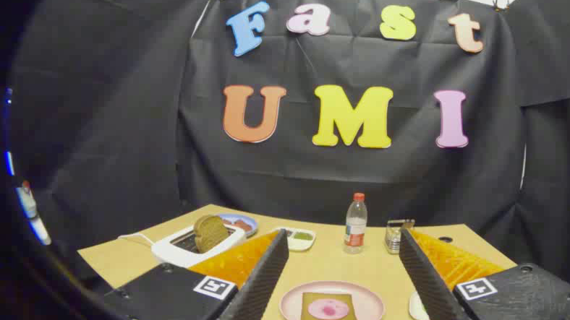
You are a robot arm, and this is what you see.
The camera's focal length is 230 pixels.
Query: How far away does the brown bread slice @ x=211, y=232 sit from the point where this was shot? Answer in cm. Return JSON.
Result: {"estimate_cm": 43.3}
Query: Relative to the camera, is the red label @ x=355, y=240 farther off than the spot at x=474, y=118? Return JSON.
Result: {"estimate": false}
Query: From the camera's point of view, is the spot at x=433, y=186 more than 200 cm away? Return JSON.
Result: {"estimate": false}
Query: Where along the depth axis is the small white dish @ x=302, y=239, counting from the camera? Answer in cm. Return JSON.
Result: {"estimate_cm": 73.9}
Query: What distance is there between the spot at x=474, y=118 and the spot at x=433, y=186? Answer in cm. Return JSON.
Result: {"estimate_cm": 41.0}
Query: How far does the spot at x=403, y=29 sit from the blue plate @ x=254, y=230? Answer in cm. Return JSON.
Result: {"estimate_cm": 120.9}
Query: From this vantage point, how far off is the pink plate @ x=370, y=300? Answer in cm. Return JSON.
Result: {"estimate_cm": 37.5}
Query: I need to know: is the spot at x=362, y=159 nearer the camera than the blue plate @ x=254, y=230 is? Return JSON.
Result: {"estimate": false}
